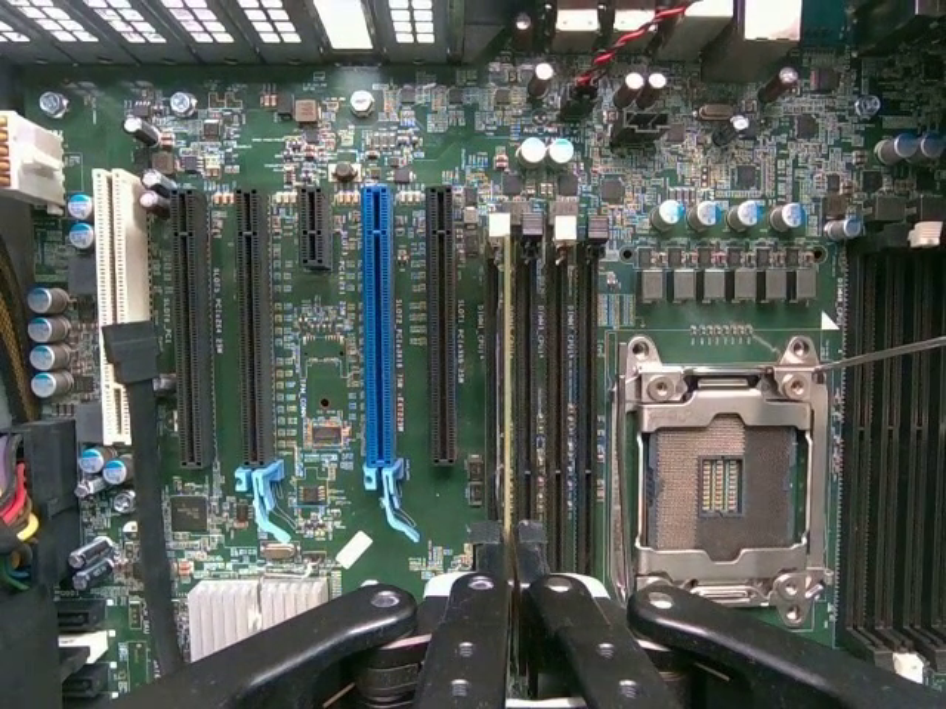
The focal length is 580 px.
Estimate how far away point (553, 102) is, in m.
0.19
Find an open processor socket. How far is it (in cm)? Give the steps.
Pixel: (723, 480)
Opposite edges: (615, 482), (827, 482)
Span in pixels = 827 − 615 = 212 px
Real span ≈ 7.5 cm
Distance from the camera = focal length × real span ÷ span in pixels = 580 × 7.5 ÷ 212 = 20.5 cm
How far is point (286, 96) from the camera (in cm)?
19.2
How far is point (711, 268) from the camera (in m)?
0.20
